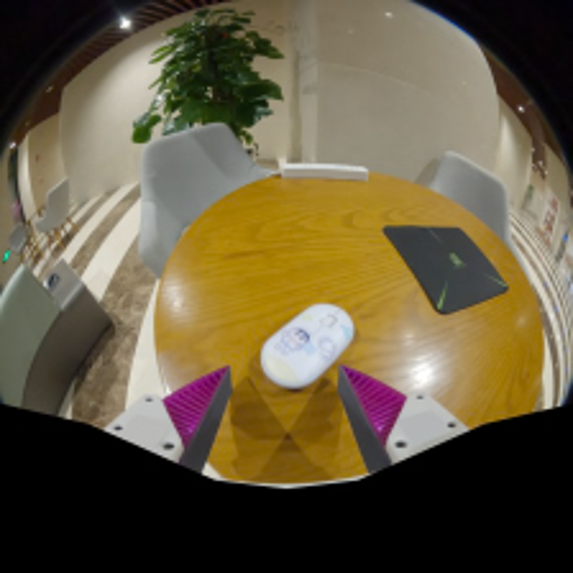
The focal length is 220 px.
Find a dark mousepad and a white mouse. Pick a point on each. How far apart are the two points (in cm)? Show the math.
Dark mousepad: at (448, 264), depth ≈ 30.7 cm
White mouse: at (310, 344), depth ≈ 19.9 cm
Offset in the image plane ≈ 27.0 cm
Depth offset = 30.7 − 19.9 = 10.8 cm
Total distance = √(offset in the image plane² + depth offset²) = √(27.0² + 10.8²) = 29.1 cm
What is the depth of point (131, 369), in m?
0.921
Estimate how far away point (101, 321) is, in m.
0.986
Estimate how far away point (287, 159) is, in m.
3.105
